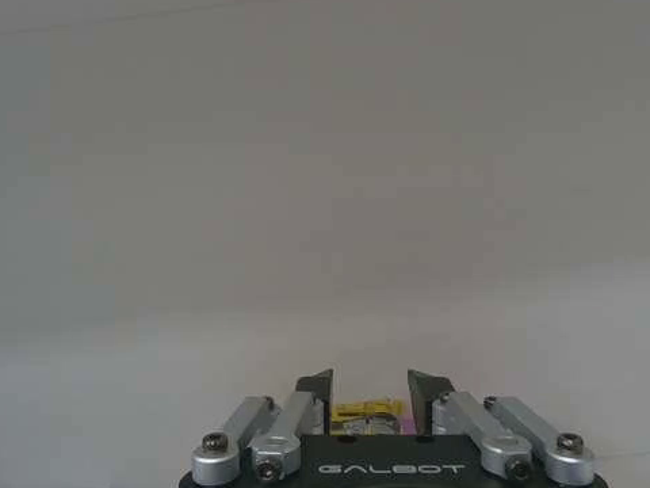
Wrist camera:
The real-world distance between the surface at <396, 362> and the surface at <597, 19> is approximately 10.5 inches.
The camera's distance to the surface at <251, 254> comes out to 14.9 inches.
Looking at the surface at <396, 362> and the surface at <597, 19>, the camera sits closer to the surface at <597, 19>.
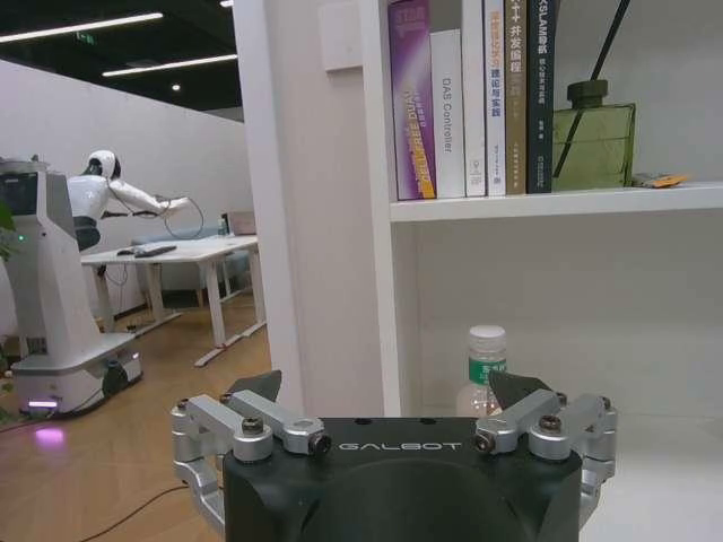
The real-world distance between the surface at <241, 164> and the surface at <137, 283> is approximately 92.4 inches.
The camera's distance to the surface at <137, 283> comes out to 166.1 inches.
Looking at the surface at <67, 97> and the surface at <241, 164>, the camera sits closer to the surface at <67, 97>.
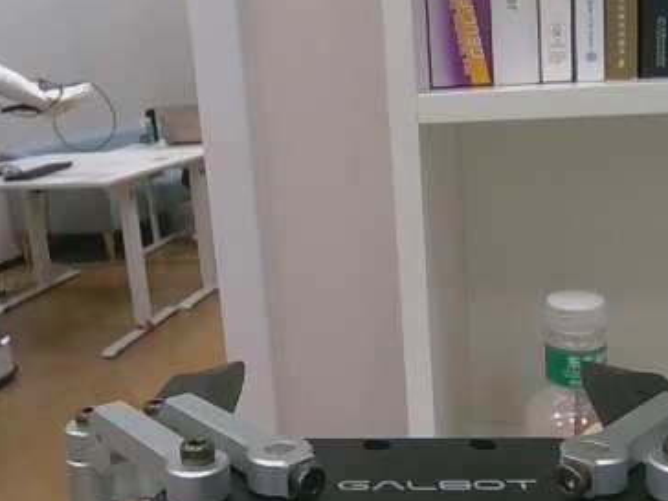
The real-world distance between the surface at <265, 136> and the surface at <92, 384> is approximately 89.2 inches.
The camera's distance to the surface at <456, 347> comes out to 24.3 inches.
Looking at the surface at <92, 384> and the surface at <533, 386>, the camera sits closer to the surface at <533, 386>.
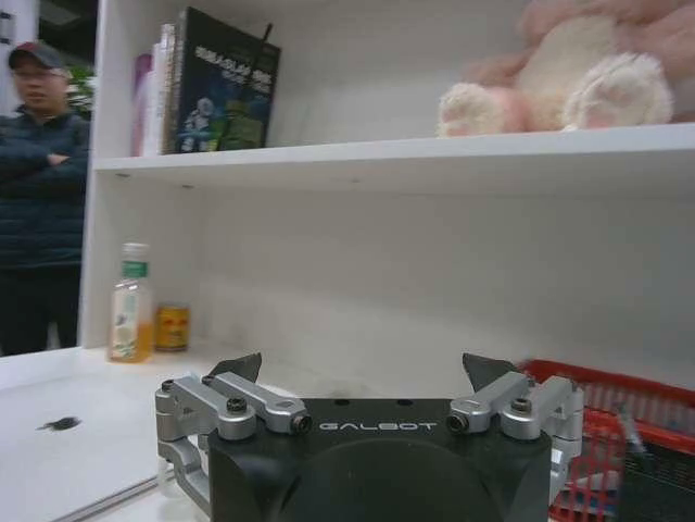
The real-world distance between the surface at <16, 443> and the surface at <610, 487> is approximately 21.8 inches.
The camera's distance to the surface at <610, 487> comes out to 14.2 inches.
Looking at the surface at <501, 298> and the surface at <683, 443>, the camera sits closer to the surface at <683, 443>.
